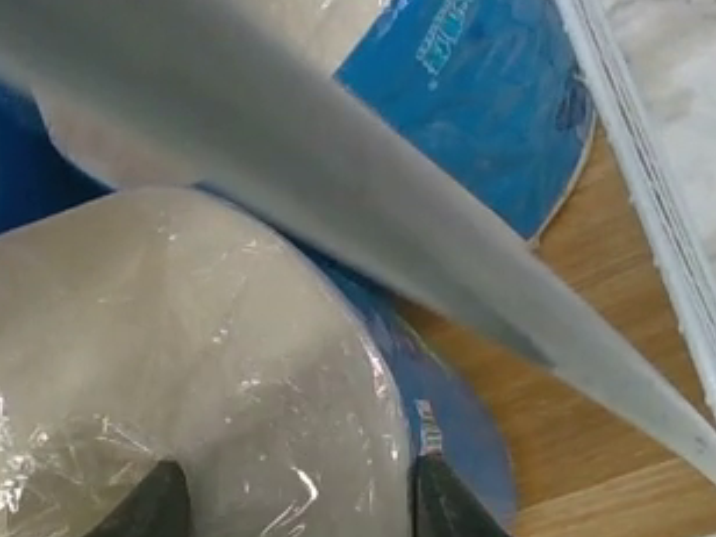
From where the picture was taken, point (38,270) is about 14.2 cm away.
Relative to the camera, point (94,152) sits at a depth of 19.3 cm.
The range from the camera to point (263,287) is 13.4 cm.
distance from point (596,87) to point (94,152) is roughly 11.8 cm
